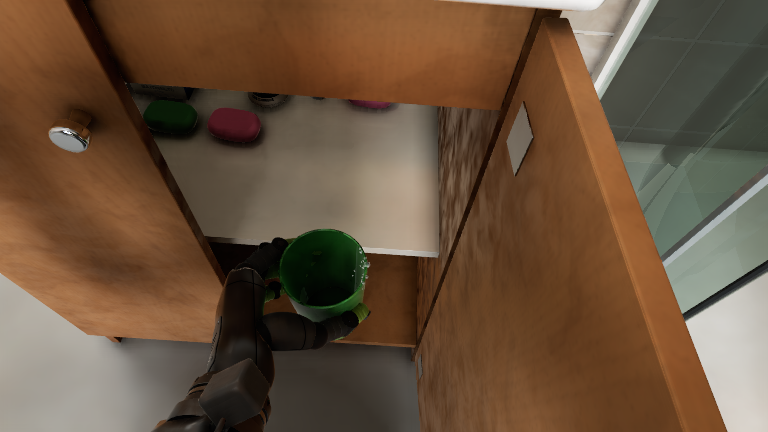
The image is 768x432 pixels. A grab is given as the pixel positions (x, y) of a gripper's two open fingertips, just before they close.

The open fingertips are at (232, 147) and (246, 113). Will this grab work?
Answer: Yes

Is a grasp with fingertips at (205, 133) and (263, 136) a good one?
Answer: Yes

